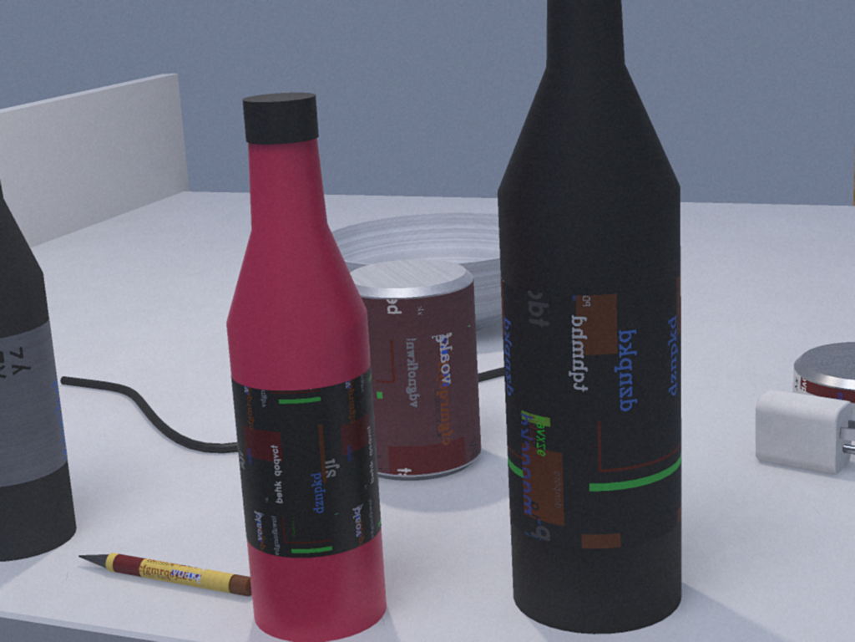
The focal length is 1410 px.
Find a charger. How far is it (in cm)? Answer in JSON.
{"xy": [804, 430], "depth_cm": 75.5}
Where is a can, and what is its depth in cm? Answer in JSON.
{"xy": [422, 366], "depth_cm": 75.7}
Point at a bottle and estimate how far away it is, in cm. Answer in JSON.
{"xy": [302, 395], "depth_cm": 57.7}
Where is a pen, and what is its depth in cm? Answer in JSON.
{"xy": [173, 573], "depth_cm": 66.6}
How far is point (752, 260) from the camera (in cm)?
122.0
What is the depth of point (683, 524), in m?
0.705
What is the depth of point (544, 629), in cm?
60.8
